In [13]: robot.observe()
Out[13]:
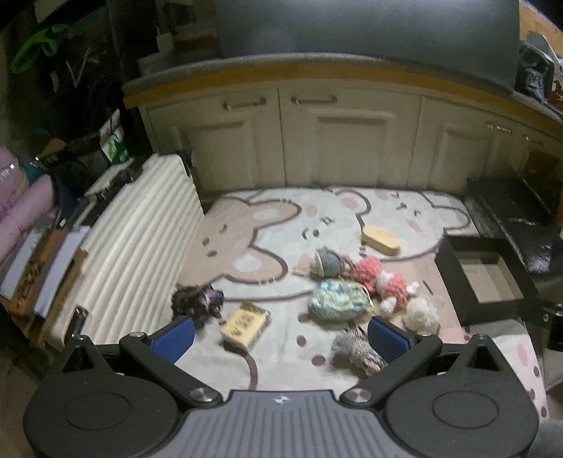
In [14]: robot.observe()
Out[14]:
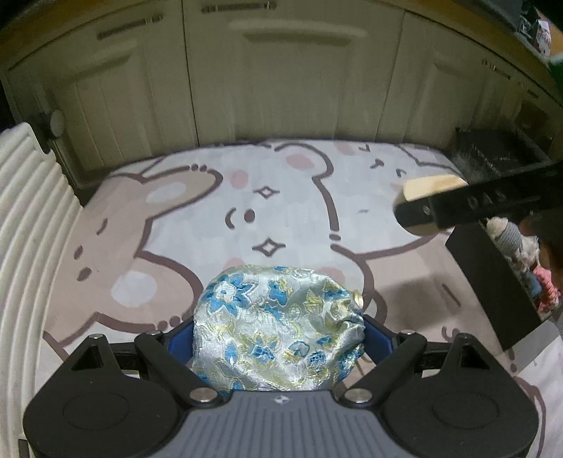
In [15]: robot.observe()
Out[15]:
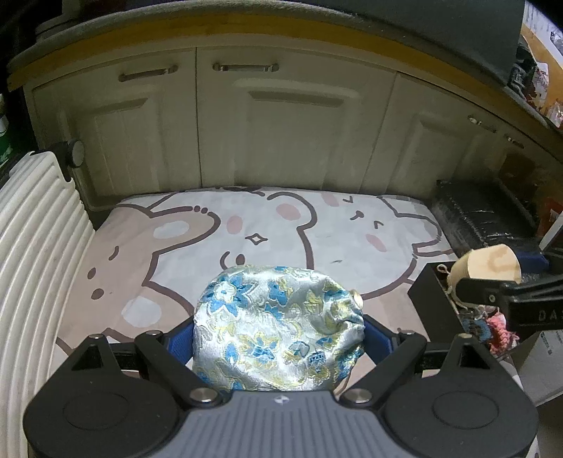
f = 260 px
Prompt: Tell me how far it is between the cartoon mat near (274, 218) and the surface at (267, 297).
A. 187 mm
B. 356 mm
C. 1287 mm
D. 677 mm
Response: B. 356 mm

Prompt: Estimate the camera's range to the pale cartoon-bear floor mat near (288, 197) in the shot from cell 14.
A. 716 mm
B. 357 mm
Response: B. 357 mm

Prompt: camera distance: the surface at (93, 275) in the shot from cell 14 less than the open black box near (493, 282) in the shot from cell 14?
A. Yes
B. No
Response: B. No

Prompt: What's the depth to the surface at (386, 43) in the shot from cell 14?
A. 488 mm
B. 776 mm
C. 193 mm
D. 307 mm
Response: D. 307 mm

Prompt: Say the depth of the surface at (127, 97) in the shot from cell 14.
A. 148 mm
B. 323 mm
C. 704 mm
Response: B. 323 mm

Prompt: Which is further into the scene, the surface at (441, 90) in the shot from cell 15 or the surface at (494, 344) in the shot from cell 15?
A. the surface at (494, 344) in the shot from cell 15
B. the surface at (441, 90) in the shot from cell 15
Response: B. the surface at (441, 90) in the shot from cell 15

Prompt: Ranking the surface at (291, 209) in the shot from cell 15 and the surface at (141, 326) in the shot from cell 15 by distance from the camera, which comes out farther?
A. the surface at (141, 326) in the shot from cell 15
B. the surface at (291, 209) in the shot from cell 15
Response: B. the surface at (291, 209) in the shot from cell 15

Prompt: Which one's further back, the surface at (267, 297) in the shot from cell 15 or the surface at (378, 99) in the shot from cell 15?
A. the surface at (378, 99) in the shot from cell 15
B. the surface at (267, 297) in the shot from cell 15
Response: A. the surface at (378, 99) in the shot from cell 15

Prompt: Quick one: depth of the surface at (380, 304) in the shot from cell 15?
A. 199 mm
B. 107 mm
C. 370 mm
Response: C. 370 mm

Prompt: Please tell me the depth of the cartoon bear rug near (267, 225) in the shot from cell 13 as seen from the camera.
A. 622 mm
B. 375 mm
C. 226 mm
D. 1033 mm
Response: A. 622 mm

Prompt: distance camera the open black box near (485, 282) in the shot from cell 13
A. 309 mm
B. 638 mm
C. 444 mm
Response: C. 444 mm

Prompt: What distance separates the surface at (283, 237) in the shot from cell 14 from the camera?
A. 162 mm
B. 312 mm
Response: B. 312 mm

